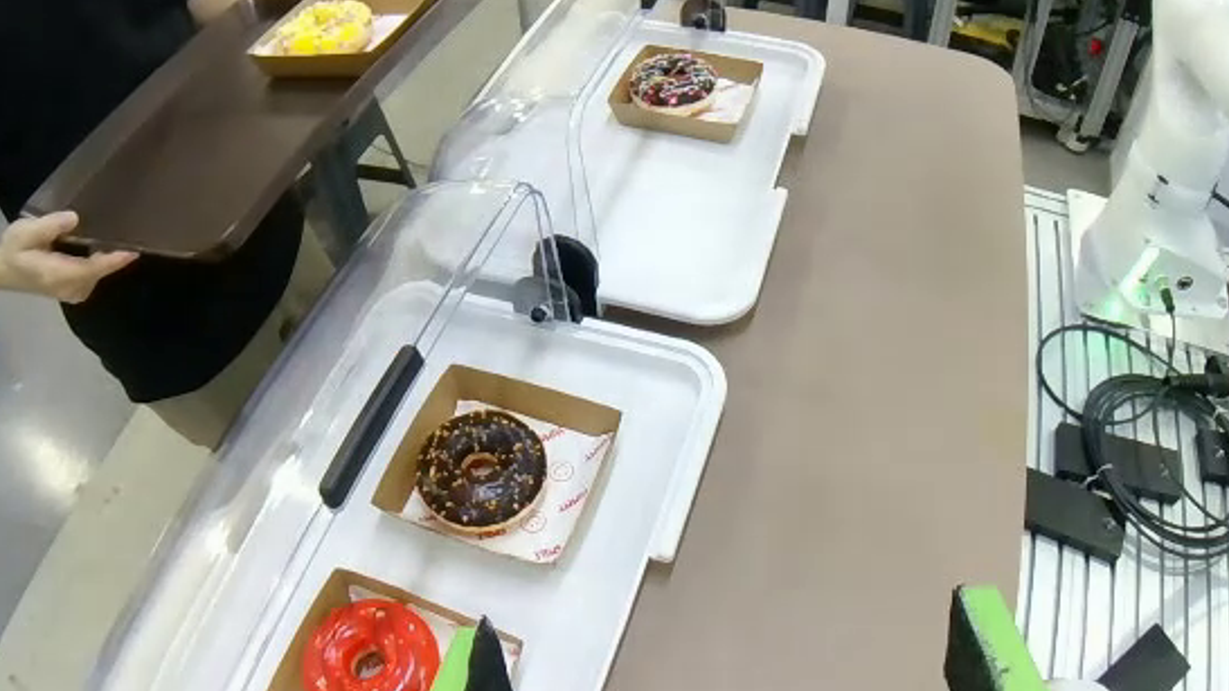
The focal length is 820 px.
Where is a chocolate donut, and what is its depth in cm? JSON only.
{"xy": [482, 462], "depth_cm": 55.9}
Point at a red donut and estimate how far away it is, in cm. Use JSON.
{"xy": [372, 656], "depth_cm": 47.8}
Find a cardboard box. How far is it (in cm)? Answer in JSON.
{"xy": [741, 70], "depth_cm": 86.9}
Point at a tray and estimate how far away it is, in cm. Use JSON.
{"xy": [176, 176], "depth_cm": 51.4}
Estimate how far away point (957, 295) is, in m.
0.696
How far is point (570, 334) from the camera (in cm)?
63.8
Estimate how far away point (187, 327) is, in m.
0.703
